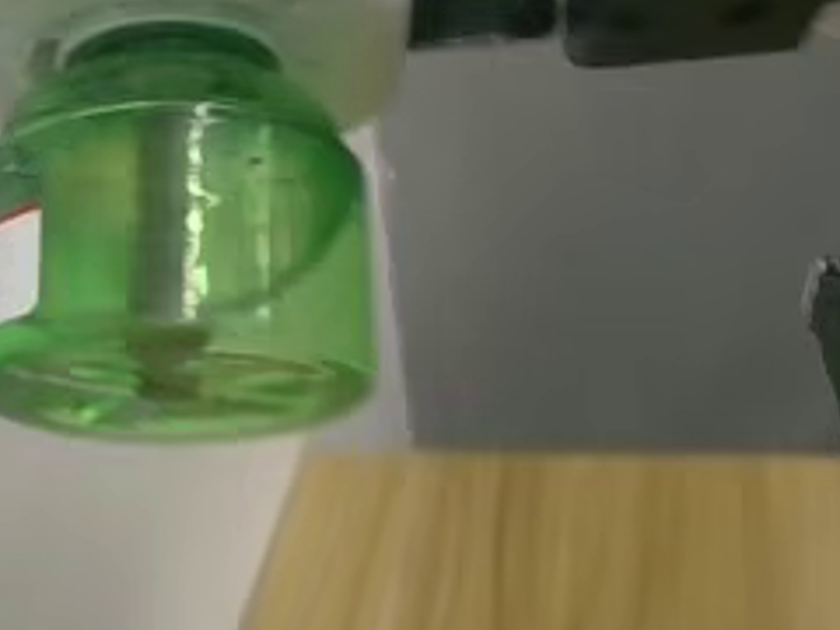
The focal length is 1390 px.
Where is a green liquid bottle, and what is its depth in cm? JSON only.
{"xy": [173, 208], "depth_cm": 11.5}
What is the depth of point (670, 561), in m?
0.494
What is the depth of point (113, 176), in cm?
11.6
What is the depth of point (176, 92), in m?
0.118
